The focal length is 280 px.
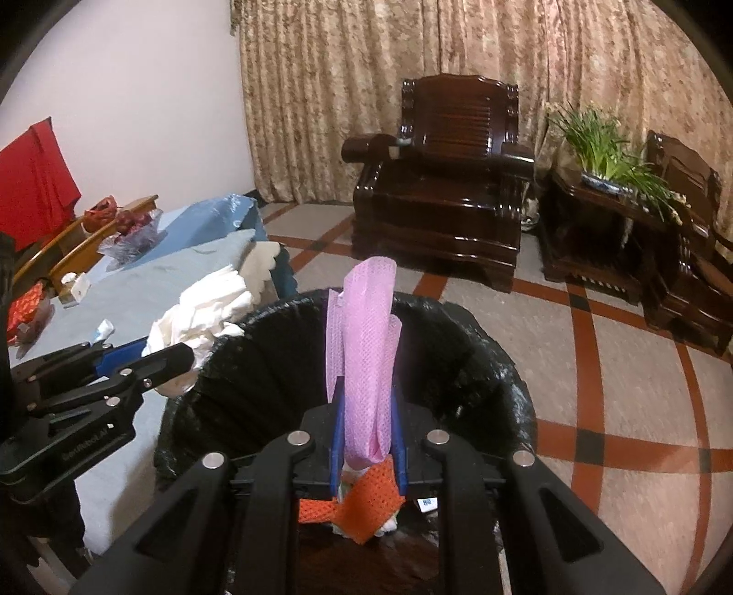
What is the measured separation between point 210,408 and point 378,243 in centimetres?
117.0

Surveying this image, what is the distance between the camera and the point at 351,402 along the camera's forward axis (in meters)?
0.105

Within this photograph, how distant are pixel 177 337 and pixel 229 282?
51 millimetres

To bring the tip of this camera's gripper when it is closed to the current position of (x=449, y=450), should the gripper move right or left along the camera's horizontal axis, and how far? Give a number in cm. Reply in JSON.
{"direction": "right", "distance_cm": 2.2}

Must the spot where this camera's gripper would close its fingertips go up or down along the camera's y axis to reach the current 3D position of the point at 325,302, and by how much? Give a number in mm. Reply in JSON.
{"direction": "up", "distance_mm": 47}

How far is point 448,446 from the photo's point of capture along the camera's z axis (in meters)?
0.072

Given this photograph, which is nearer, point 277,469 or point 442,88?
point 277,469

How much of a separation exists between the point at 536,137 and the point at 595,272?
85.6cm

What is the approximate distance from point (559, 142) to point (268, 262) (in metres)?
1.637

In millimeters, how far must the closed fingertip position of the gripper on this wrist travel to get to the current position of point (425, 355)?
186

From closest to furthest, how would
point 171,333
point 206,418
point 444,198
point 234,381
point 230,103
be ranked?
point 171,333 < point 206,418 < point 234,381 < point 444,198 < point 230,103

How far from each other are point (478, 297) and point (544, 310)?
30.2 centimetres

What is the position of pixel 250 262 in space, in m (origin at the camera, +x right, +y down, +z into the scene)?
(-0.221, -0.095, 0.501)

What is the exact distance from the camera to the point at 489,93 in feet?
3.655

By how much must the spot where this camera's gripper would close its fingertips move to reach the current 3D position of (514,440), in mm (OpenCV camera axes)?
(118, 67, 58)

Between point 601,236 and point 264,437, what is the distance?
1.602 m

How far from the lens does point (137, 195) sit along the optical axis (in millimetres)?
1352

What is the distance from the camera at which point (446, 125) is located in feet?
4.351

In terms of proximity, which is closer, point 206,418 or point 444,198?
point 206,418

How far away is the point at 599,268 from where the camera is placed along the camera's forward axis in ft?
3.352

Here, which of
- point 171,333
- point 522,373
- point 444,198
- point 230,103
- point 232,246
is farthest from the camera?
point 230,103

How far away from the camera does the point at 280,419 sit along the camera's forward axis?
1.155 feet

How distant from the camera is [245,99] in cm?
185.2

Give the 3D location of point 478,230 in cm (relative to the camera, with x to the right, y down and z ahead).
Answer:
(45.7, -33.3, 106.0)

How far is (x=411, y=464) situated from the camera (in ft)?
0.227

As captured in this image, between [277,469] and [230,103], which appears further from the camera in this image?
[230,103]

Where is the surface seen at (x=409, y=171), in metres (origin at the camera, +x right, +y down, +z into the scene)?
(0.248, -0.821, 1.490)
